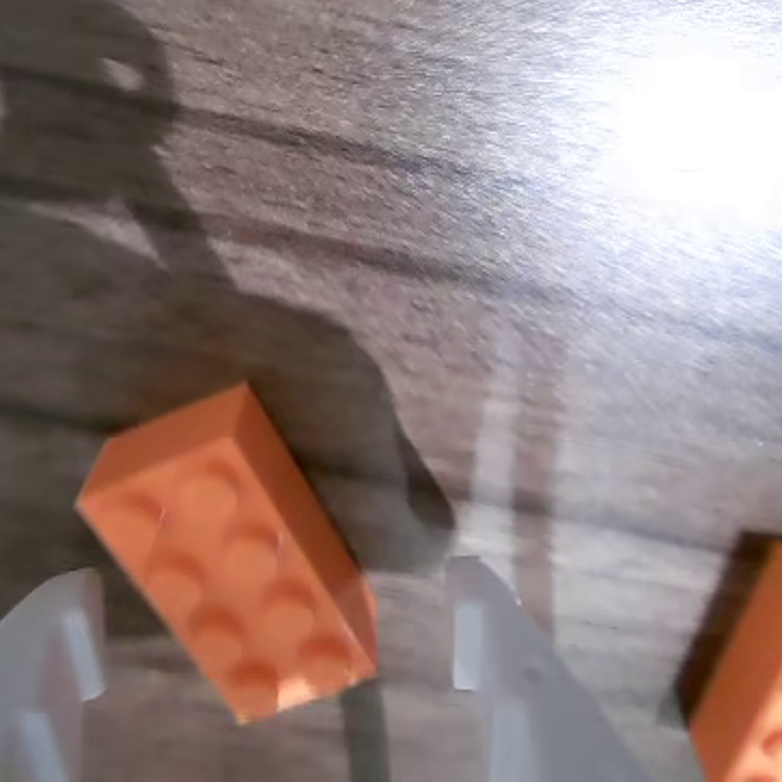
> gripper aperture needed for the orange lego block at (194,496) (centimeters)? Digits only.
1.8
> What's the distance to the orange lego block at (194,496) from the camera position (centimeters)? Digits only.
6.7
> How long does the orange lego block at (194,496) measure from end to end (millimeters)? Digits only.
32
